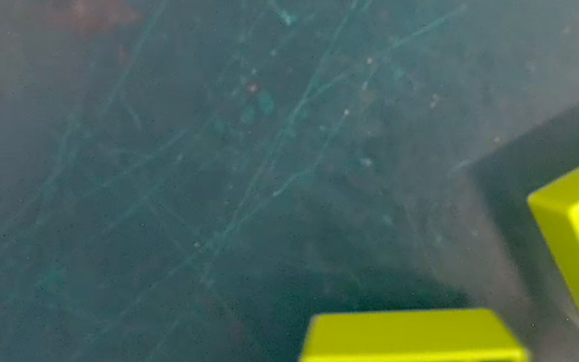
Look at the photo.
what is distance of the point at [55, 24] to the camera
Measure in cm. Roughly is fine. 10 cm
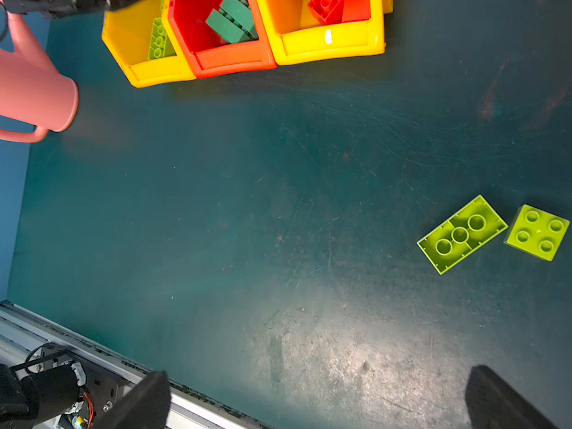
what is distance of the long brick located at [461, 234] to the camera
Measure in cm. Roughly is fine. 25 cm
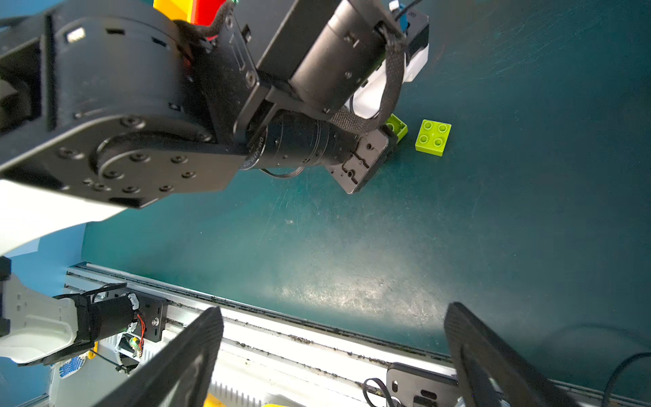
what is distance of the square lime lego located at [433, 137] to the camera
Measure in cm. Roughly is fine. 27 cm
